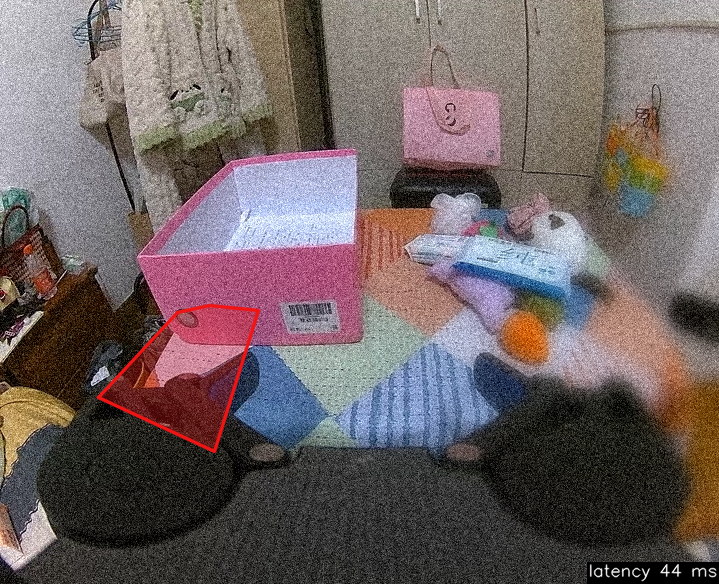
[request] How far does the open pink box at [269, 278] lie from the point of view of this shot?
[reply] 26.2 centimeters
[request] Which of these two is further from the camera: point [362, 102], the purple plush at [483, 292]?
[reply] Point [362, 102]
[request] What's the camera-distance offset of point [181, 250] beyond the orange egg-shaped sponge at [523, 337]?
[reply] 6.7 centimeters
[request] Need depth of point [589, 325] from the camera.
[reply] 29.8 centimeters
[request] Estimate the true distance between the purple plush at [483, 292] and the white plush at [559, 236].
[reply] 12.9 centimeters
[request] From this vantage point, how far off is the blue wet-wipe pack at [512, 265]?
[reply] 30.4 centimeters
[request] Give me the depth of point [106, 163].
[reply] 106.7 centimeters
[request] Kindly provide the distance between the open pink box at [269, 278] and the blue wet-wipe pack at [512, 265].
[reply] 22.5 centimeters
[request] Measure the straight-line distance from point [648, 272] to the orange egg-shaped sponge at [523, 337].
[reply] 90.5 centimeters
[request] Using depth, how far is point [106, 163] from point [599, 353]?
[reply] 165.8 centimeters
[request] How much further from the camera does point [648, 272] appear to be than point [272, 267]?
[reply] 50.7 centimeters
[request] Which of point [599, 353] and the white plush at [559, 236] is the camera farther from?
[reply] The white plush at [559, 236]
